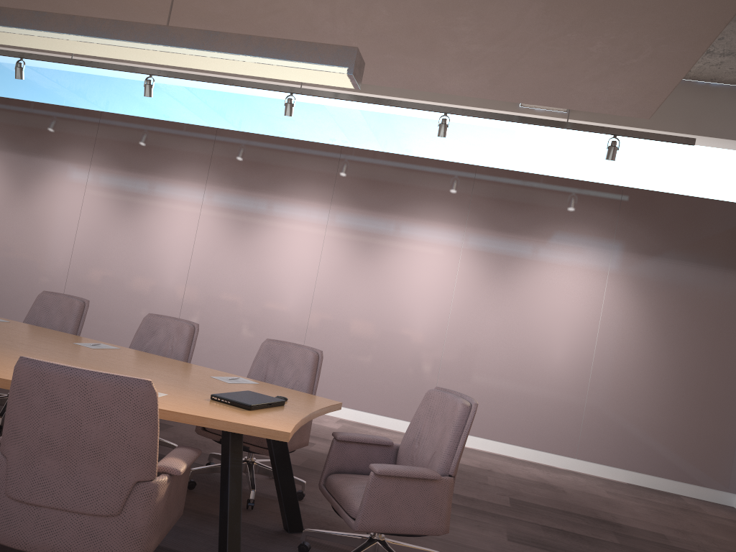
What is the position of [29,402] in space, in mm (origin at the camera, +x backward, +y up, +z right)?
(-2092, -416, -1112)

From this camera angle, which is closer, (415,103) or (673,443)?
(415,103)

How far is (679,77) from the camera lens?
404 cm

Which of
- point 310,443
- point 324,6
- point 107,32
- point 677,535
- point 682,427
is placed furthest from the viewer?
point 682,427

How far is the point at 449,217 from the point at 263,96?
2.83 meters

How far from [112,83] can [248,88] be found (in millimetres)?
1867

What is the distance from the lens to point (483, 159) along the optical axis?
24.2 ft

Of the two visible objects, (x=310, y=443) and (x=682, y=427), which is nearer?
(x=310, y=443)

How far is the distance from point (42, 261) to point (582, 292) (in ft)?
21.1

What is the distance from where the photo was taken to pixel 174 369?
3.62m

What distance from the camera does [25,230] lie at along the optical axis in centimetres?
797

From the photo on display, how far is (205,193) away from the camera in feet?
24.9

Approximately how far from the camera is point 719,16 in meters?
3.25

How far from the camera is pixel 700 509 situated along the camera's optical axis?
5958 mm

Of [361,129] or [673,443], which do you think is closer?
[673,443]

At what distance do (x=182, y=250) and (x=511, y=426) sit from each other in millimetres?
4273

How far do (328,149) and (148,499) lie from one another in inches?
223

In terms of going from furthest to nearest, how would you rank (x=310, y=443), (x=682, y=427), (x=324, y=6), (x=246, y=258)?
(x=246, y=258) > (x=682, y=427) > (x=310, y=443) > (x=324, y=6)

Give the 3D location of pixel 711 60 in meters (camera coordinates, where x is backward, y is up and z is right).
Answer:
(-6.21, 2.10, 3.35)

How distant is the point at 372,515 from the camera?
284 centimetres

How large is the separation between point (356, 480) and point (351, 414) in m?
3.94

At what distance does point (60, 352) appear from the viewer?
3.48m

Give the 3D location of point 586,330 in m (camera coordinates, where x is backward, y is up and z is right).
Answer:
(-6.72, -0.57, 2.31)
